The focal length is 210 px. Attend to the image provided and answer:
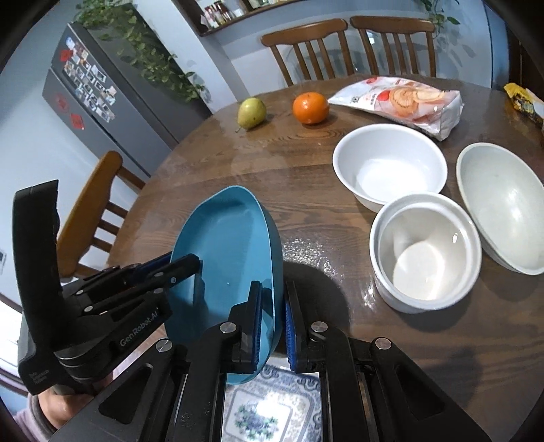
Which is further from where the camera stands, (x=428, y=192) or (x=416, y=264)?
(x=416, y=264)

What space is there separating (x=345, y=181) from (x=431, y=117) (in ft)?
0.557

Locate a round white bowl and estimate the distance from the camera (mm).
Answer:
(389, 163), 203 mm

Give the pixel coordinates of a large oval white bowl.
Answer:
[503,204]

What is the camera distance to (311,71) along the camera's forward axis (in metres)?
0.859

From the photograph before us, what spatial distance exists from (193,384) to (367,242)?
18.4cm

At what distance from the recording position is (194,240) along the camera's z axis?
19.0 centimetres

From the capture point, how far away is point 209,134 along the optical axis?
462mm

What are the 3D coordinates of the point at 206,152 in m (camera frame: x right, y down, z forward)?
(-0.137, -0.171, 0.412)

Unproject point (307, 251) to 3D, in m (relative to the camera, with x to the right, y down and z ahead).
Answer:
(0.038, 0.019, 0.207)

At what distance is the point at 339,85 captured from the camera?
0.363 m

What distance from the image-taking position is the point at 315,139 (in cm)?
29.2

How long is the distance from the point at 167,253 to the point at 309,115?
0.281m

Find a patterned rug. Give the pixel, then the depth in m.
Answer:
(269,408), 0.135 m

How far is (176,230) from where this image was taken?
0.311m

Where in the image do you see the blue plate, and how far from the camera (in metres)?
(224, 245), 0.174 metres

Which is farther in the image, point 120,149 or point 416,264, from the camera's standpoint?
point 120,149

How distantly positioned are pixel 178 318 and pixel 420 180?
0.272 meters

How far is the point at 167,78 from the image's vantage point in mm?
855

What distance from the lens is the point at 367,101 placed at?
0.845ft

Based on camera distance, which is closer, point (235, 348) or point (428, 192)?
point (235, 348)
